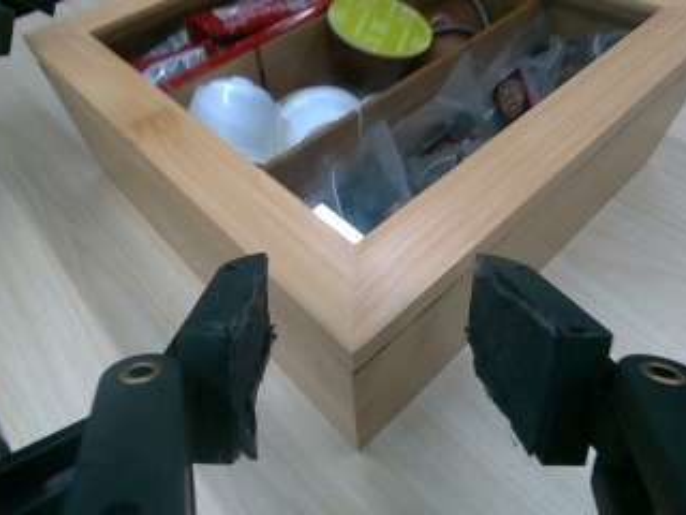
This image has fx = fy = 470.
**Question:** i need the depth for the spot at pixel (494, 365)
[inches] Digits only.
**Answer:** 3

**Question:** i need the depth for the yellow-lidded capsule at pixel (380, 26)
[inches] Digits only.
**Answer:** 9

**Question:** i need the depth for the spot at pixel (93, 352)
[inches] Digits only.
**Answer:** 8

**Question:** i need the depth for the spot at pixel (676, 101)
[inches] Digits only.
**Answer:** 9

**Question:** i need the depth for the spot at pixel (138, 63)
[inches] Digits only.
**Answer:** 9

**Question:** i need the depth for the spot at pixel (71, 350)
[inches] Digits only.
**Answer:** 8

